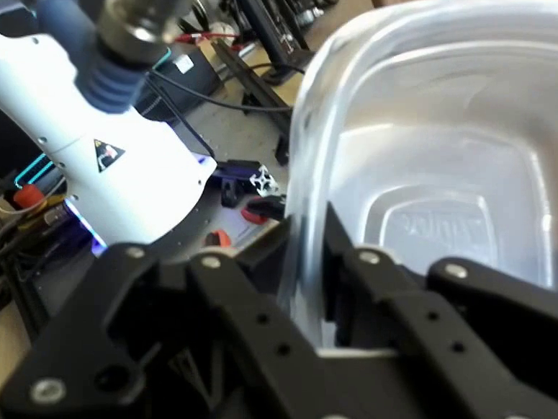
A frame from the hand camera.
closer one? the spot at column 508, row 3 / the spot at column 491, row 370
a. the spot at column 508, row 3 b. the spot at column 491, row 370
b.
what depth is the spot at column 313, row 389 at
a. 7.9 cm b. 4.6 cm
a.
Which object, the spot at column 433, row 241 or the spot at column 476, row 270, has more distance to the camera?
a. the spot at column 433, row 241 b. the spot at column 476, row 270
a.
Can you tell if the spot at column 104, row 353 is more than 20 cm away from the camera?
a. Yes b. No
b.
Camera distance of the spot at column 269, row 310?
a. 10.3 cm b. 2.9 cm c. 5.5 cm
a.
